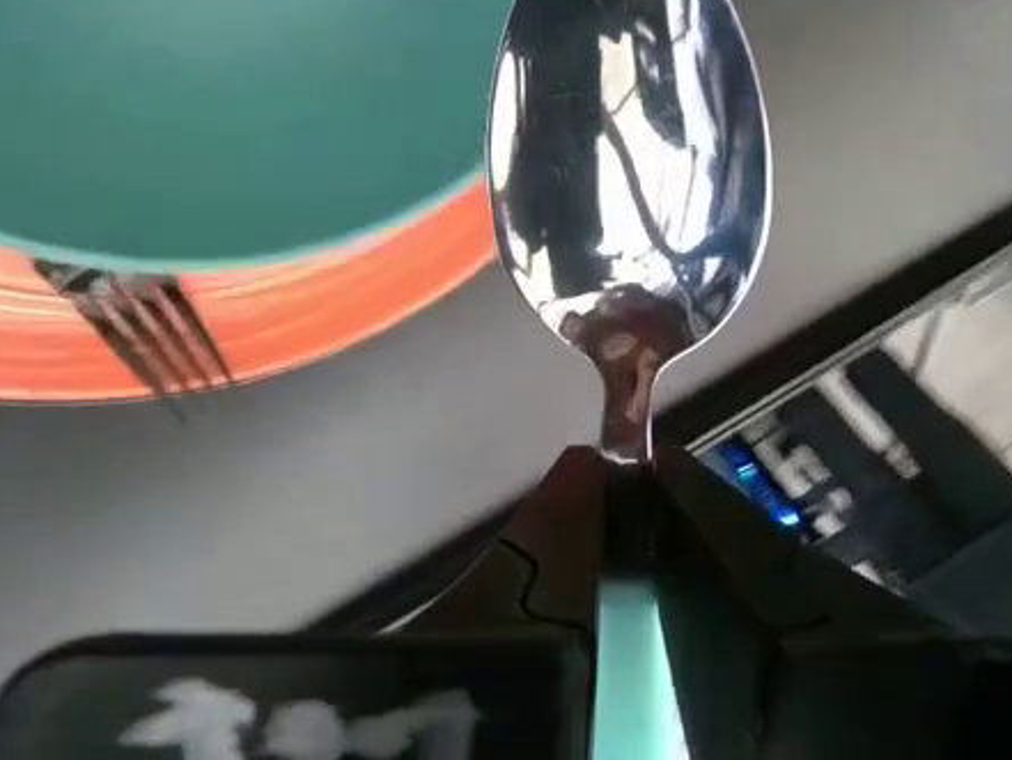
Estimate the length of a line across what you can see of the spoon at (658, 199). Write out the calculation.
Actual size ≈ 4.0 cm
Opposite edges: (492, 199), (767, 199)
Size in pixels = 767 - 492 = 275 px
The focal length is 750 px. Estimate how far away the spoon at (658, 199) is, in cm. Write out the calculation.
Distance = focal length * actual size / size in pixels = 750 * 4.0 / 275 = 10.9 cm
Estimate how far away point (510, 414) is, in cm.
38.3
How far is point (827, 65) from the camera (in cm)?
30.1
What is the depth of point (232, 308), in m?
0.22
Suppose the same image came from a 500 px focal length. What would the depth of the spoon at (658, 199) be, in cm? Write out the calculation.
Distance = focal length * actual size / size in pixels = 500 * 4.0 / 275 = 7.3 cm
